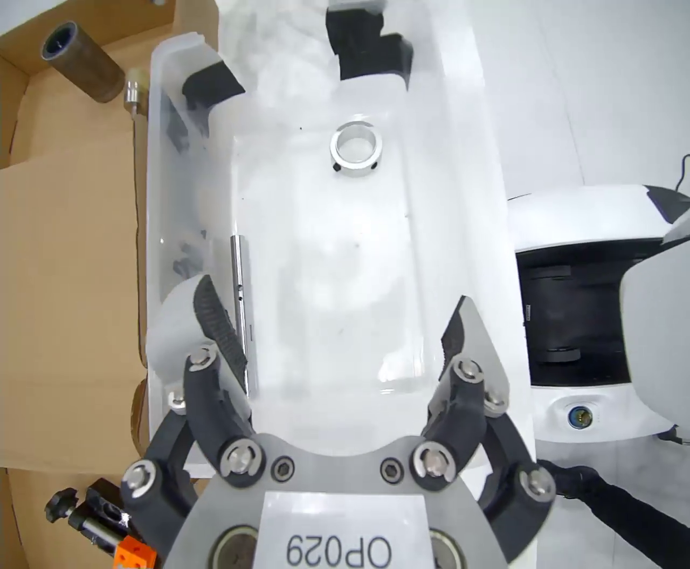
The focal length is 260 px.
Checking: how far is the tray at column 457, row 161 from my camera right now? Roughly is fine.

244 millimetres.

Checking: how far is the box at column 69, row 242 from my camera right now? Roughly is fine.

212 millimetres.

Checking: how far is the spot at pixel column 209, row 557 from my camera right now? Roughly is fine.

47 millimetres.

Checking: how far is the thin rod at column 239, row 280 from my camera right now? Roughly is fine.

241 millimetres.

